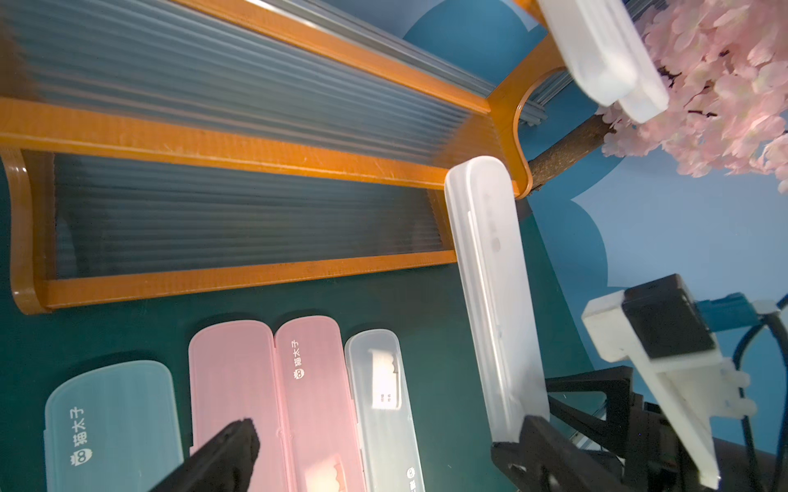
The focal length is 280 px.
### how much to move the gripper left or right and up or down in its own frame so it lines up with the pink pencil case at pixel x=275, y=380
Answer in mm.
115 mm to the left / 135 mm down.

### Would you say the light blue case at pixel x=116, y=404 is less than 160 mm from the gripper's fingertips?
nope

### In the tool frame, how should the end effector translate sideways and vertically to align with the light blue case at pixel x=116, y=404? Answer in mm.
214 mm to the left / 99 mm down.

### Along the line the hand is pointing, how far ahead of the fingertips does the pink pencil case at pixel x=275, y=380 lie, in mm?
138 mm.

